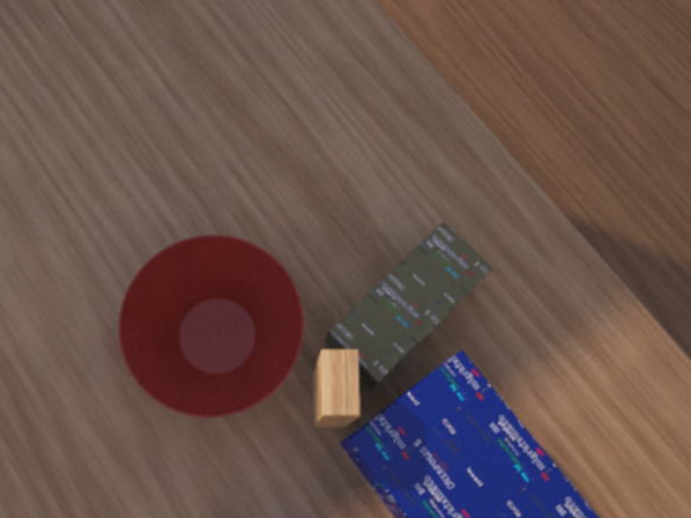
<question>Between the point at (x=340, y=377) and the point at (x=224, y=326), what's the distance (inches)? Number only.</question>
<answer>5.6</answer>
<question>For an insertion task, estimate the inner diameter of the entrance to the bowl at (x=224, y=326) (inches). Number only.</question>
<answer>4.9</answer>
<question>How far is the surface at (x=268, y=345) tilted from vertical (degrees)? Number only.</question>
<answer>37</answer>
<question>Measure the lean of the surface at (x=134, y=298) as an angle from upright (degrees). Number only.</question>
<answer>31</answer>
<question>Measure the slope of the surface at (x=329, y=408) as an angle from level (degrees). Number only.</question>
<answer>2</answer>
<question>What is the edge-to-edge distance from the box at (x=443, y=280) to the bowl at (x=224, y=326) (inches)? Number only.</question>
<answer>0.7</answer>
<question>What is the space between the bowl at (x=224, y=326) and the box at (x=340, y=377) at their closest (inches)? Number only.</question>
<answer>0.5</answer>
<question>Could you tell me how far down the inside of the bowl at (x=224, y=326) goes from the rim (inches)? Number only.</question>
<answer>1.9</answer>
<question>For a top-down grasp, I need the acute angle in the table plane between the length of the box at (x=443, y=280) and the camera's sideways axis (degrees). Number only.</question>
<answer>45</answer>
